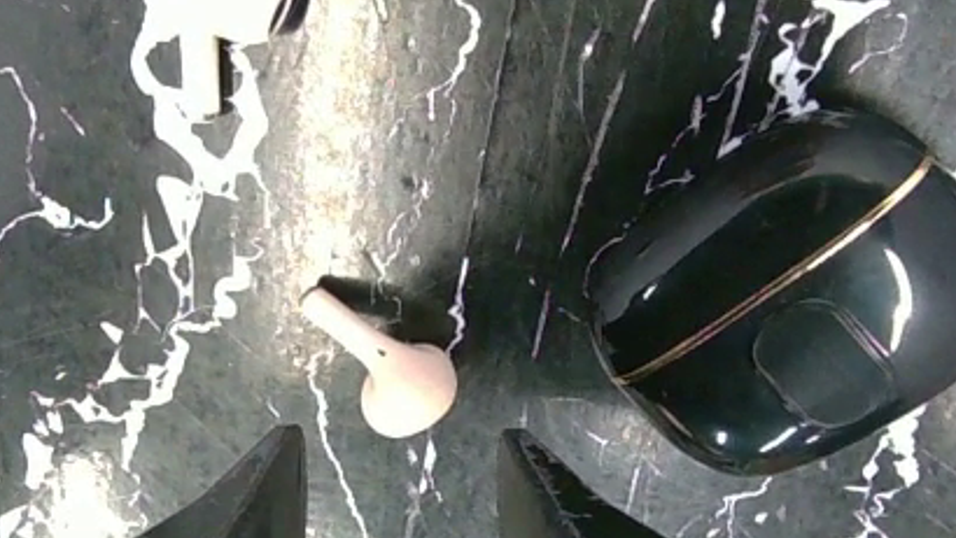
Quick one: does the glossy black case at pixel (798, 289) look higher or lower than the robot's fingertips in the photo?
Higher.
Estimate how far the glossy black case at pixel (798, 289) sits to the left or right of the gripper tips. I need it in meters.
Right 0.054 m.
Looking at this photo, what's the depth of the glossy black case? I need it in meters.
0.121 m.
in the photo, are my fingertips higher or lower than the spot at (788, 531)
Higher.
